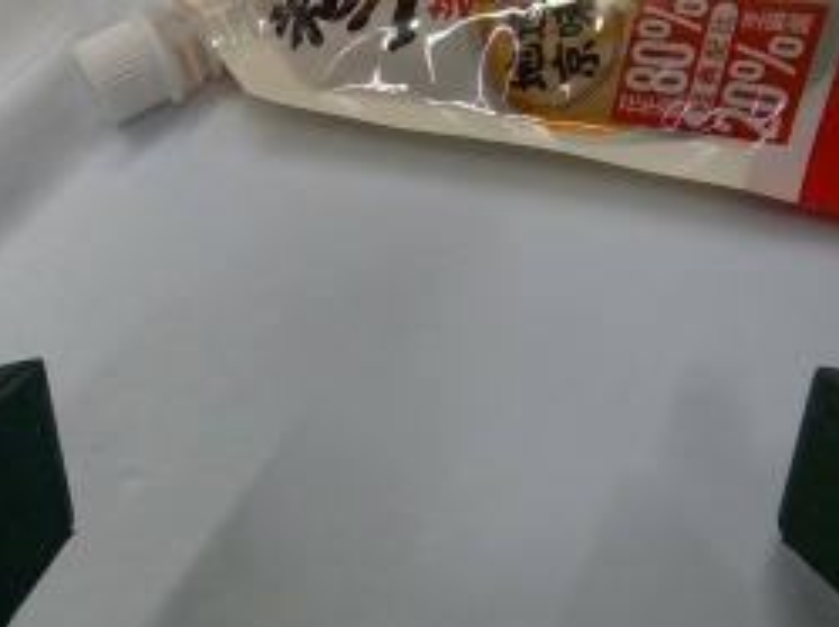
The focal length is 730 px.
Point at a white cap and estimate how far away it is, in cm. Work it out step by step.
Location: (122, 55)
Edge pixels: (95, 89), (170, 52)
Size in pixels = √((170 - 95)² + (89 - 52)²) = 84 px
Real size ≈ 1.8 cm
Depth = focal length × real size / size in pixels = 730 × 1.8 / 84 = 15.6 cm
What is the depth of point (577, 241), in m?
0.133
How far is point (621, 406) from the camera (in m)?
0.118
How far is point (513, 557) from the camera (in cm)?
11.1
